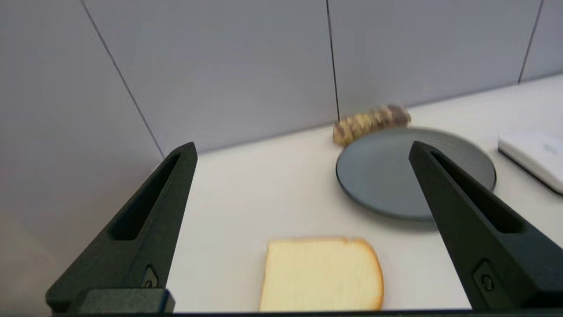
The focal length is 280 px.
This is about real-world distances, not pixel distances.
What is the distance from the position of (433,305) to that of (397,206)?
135 mm

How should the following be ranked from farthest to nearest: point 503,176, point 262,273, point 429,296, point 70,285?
point 503,176 → point 262,273 → point 429,296 → point 70,285

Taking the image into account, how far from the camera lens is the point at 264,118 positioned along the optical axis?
2.024 feet

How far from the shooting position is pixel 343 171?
1.537 feet

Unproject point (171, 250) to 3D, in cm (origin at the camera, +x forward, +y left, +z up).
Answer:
(8.8, 3.6, -2.7)

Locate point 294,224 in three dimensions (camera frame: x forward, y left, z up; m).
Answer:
(0.422, -0.013, -0.093)

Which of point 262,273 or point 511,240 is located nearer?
point 511,240

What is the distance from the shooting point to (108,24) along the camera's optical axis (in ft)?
1.569

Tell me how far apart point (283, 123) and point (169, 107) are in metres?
0.239

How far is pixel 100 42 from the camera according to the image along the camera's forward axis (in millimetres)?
492

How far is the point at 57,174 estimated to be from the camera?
0.630m

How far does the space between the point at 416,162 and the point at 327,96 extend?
50.7 centimetres

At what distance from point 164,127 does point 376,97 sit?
46.0 centimetres

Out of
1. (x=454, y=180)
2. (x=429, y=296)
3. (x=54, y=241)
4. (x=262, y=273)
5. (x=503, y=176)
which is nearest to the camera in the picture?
(x=454, y=180)

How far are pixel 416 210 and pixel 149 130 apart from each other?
53.4 cm

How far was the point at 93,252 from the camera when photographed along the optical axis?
68mm

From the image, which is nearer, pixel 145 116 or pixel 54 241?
pixel 145 116

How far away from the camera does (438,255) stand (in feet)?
1.105

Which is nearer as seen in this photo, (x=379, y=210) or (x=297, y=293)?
(x=297, y=293)

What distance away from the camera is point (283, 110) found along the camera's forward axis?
61.1 cm

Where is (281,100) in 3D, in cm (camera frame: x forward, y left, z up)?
(59.7, 0.9, 13.0)

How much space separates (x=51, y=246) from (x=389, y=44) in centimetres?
97.1

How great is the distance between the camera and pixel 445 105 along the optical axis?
0.610m
